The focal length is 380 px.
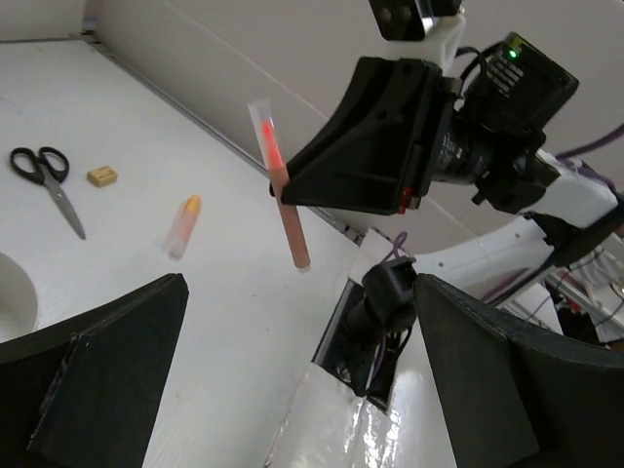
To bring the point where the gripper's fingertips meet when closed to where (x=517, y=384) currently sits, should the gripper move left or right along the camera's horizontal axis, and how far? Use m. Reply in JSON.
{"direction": "right", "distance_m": 0.046}

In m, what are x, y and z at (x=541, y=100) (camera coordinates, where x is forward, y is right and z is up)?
(0.266, 0.160, 0.098)

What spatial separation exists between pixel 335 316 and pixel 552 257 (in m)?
0.32

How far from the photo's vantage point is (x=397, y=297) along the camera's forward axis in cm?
49.0

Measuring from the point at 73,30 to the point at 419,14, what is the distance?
790 mm

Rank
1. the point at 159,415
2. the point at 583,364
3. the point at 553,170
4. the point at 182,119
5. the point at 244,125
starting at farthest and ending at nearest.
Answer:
the point at 244,125, the point at 182,119, the point at 159,415, the point at 553,170, the point at 583,364

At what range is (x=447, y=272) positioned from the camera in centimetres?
50.3

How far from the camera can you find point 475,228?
766 millimetres

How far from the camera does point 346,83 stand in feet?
2.30

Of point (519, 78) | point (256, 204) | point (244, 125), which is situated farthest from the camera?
point (244, 125)

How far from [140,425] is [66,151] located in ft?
1.81

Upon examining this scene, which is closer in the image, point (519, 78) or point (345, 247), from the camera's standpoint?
point (519, 78)

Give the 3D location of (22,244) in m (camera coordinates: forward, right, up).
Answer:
(0.415, -0.321, -0.005)

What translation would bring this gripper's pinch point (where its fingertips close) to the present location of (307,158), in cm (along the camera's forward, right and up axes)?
(9.0, 0.1, 6.7)

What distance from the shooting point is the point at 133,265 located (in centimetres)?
47.0

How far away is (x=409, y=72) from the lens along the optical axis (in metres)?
0.24

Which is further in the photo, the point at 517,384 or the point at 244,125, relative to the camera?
the point at 244,125

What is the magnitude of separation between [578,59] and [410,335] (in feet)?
1.66

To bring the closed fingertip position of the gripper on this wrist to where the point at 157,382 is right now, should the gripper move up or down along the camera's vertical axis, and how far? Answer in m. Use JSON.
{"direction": "down", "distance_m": 0.030}

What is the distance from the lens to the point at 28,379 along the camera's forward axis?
0.07m

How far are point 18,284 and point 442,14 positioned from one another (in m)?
0.38

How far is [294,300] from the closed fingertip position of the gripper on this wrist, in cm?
43.4

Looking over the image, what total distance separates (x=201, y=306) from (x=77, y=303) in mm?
136

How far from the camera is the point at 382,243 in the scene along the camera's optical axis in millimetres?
807

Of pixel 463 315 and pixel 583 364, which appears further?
pixel 463 315

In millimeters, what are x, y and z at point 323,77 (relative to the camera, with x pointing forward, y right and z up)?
(710, 16, 302)

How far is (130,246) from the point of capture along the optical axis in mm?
487
